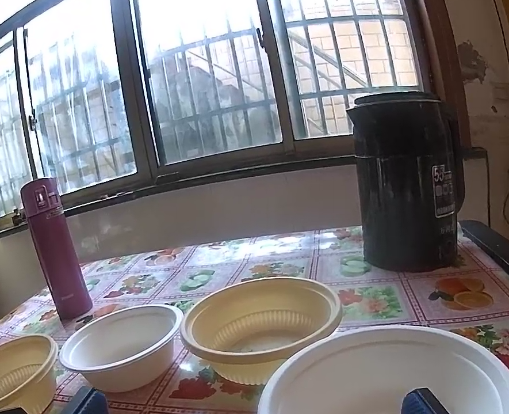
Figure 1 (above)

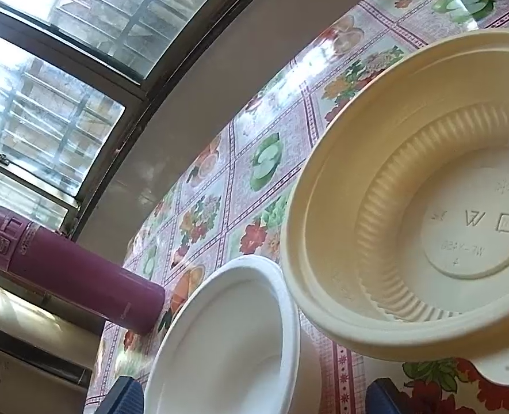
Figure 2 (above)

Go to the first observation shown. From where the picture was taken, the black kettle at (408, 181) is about 0.44 m away.
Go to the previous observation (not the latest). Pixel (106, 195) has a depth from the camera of 1.55 m.
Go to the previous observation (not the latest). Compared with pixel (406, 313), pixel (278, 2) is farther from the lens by 1.02 m.
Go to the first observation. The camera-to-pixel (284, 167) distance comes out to 1.30 m.
